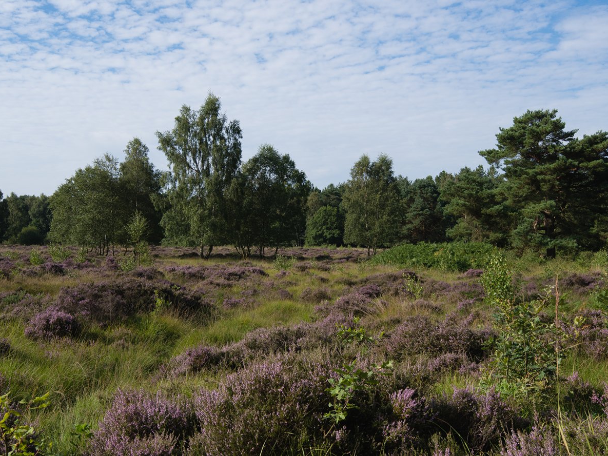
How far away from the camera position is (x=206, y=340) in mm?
6393

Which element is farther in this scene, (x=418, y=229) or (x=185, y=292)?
(x=418, y=229)

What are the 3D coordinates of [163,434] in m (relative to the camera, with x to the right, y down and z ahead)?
(-0.85, 1.25, 2.32)

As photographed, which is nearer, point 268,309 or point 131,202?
point 268,309

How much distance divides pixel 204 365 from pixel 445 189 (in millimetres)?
28498

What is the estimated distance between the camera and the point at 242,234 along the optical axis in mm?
32502

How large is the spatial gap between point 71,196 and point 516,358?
3684 cm

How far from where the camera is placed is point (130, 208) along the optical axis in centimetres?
3670

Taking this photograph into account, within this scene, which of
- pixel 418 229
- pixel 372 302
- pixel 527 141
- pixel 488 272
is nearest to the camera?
pixel 488 272

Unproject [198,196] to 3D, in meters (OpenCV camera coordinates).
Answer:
(-8.37, -2.48, 30.33)

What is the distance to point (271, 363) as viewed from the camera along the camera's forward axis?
3.05 meters

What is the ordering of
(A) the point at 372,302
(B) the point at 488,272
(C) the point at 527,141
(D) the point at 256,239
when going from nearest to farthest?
(B) the point at 488,272, (A) the point at 372,302, (C) the point at 527,141, (D) the point at 256,239

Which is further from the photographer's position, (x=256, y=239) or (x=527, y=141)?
(x=256, y=239)

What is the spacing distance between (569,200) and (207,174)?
2547 cm

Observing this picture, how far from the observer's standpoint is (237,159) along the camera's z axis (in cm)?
3169

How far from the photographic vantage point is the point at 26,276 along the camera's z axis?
12.2 m

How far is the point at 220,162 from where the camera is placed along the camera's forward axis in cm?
3034

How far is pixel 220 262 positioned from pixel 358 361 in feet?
84.2

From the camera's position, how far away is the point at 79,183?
32211mm

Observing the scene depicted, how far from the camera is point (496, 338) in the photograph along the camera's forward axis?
413 centimetres

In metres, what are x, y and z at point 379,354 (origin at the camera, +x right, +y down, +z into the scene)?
(0.90, 1.51, 4.53)

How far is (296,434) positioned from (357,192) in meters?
37.5

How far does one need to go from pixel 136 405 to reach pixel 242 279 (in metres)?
12.5
